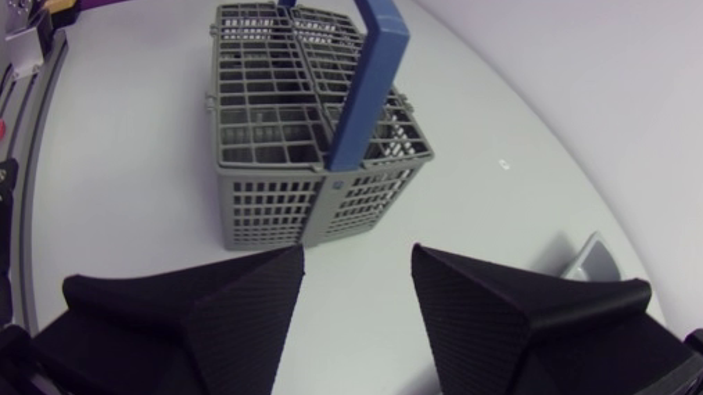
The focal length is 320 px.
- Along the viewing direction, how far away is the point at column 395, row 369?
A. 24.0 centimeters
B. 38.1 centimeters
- A
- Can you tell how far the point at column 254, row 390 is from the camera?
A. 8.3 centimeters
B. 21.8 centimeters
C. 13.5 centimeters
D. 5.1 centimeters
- A
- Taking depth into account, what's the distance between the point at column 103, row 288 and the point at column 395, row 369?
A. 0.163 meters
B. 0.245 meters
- B
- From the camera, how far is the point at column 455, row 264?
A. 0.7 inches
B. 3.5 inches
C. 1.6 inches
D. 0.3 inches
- B
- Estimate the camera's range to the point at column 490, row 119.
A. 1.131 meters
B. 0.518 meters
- B
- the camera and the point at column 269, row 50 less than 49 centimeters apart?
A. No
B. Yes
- B
